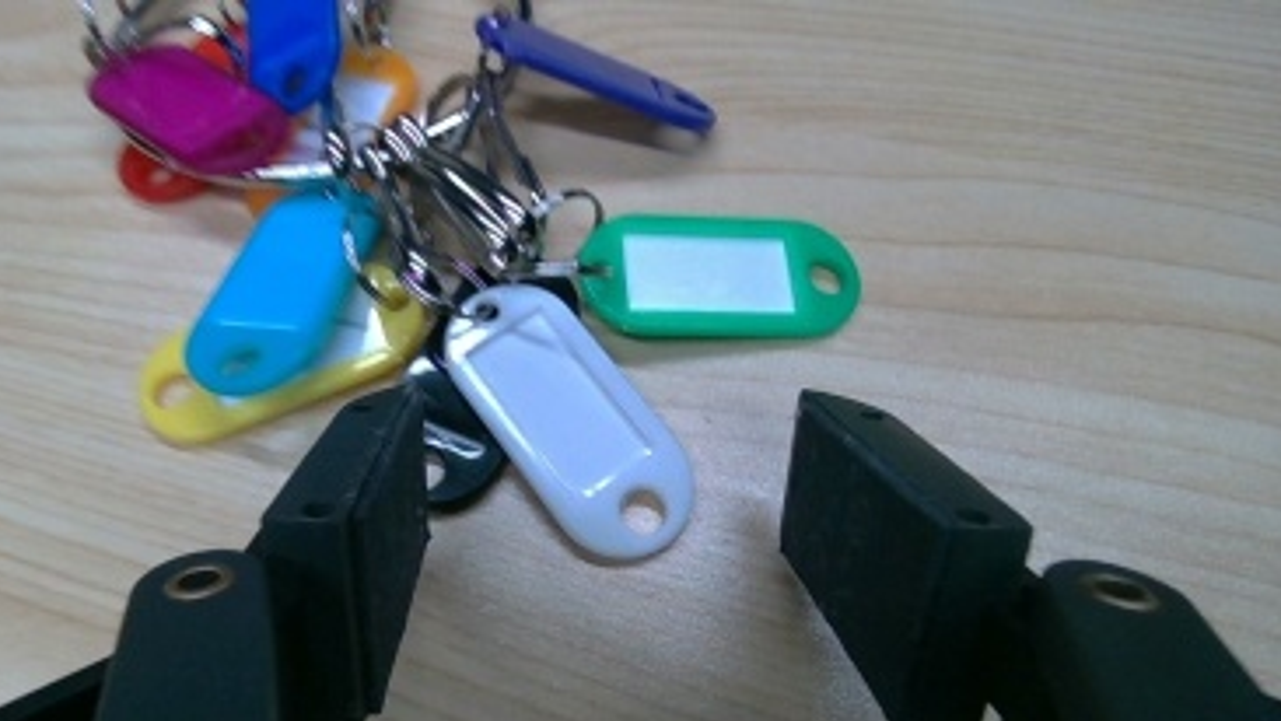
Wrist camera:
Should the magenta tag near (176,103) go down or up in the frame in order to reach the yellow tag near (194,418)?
down
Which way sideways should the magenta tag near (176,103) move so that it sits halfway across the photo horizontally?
right
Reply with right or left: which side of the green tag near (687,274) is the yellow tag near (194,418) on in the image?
left
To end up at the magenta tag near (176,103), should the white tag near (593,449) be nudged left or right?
left
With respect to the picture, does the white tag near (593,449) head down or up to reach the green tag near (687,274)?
up
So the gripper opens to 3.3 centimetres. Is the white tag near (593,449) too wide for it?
nope
